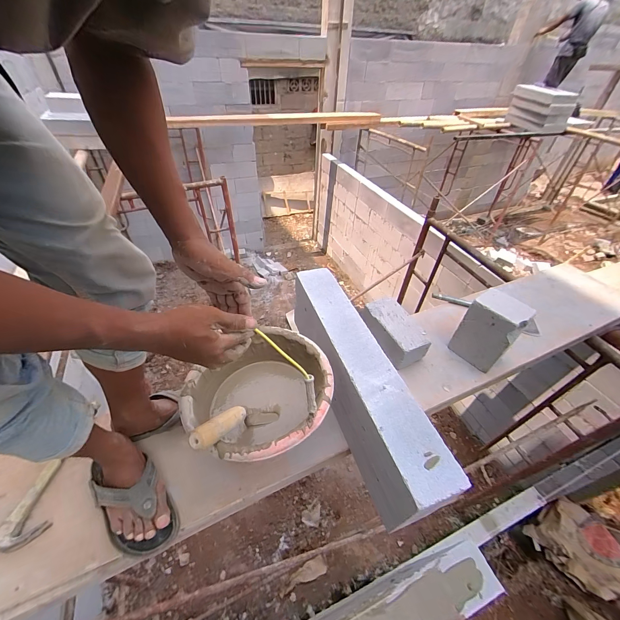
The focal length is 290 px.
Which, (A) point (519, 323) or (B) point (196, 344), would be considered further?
(A) point (519, 323)

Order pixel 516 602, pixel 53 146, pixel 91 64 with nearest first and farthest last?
pixel 91 64 → pixel 53 146 → pixel 516 602

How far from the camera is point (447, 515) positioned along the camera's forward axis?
1895 mm

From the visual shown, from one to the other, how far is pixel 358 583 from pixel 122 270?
6.548 ft

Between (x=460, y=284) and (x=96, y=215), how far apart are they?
238.9 cm

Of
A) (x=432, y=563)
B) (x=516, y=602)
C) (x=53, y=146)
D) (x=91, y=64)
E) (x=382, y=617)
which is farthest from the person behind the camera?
(x=516, y=602)

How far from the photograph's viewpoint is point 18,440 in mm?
383

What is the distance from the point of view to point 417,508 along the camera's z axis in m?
0.421

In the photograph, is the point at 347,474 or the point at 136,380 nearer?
the point at 136,380

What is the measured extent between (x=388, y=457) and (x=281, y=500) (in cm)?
179.4

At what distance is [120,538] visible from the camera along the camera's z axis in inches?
19.95

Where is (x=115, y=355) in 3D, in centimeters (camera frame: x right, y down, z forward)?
(-32.9, 7.7, 48.8)

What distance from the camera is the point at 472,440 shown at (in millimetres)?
2375

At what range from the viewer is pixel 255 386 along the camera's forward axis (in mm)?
655

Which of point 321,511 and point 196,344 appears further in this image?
point 321,511

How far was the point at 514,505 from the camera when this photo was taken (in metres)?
1.721

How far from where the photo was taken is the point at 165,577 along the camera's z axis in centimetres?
164.3

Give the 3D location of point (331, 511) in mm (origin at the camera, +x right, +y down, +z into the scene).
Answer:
(136, 1295, 1856)

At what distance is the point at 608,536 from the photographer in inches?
63.83

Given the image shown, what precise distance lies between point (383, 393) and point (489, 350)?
0.428 metres

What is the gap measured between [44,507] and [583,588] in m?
2.441

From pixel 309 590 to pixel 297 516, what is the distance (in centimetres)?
36.5

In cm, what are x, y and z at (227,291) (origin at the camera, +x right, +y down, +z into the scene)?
(-11.9, -2.7, 41.7)
